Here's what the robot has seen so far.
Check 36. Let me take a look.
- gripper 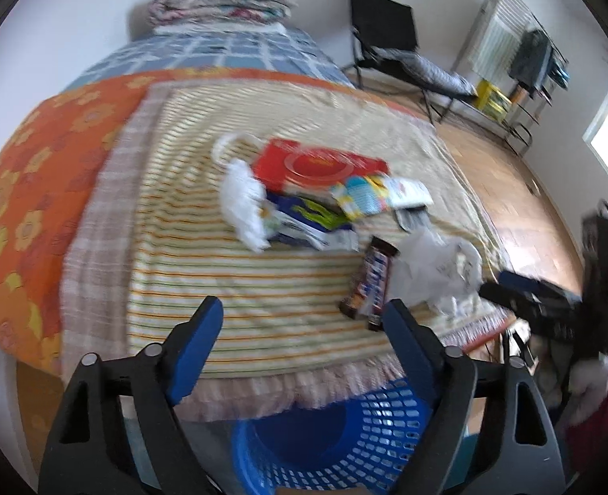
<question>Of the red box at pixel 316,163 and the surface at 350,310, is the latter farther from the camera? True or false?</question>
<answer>false</answer>
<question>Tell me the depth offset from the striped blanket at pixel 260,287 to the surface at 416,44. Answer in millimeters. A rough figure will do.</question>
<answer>905 mm</answer>
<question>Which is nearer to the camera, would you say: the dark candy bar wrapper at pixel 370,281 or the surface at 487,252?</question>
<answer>the dark candy bar wrapper at pixel 370,281</answer>
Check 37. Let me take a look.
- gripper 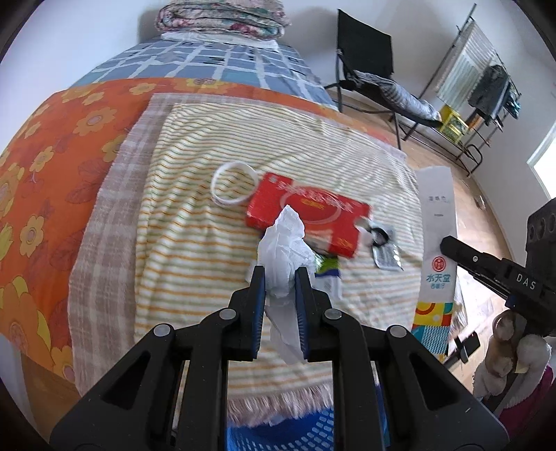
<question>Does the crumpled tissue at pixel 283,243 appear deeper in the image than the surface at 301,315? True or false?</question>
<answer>true</answer>
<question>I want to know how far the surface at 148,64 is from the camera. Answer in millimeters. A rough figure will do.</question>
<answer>517 mm</answer>
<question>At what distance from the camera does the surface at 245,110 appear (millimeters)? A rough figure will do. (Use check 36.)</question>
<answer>336 mm</answer>
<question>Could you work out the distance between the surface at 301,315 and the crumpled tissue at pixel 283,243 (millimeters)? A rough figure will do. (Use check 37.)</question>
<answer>46 mm</answer>
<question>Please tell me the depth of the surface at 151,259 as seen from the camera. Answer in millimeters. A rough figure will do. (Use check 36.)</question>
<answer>190 mm</answer>
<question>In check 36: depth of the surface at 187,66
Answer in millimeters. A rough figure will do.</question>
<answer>498 mm</answer>
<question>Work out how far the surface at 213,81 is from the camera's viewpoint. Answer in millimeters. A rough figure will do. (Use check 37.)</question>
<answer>460 mm</answer>
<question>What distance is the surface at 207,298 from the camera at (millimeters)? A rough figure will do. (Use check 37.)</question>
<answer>190 mm</answer>
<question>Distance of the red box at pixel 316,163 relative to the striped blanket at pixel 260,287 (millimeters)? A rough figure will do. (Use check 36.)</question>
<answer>151 mm</answer>
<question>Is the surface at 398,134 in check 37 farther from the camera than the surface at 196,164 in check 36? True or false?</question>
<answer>true</answer>
